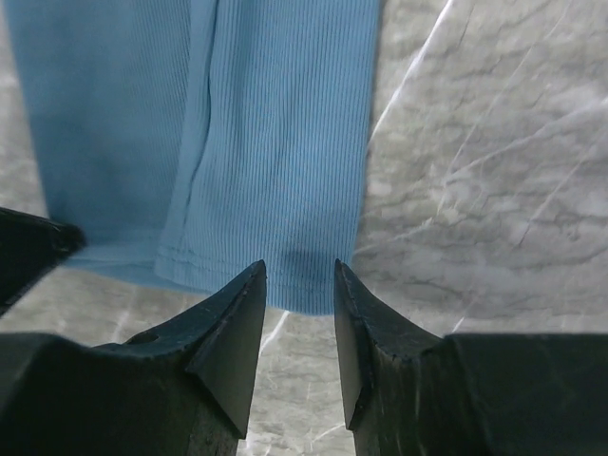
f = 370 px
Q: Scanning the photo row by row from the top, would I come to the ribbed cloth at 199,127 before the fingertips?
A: Yes
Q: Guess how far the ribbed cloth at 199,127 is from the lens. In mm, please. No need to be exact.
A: 172 mm
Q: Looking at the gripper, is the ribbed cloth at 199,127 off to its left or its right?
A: Left
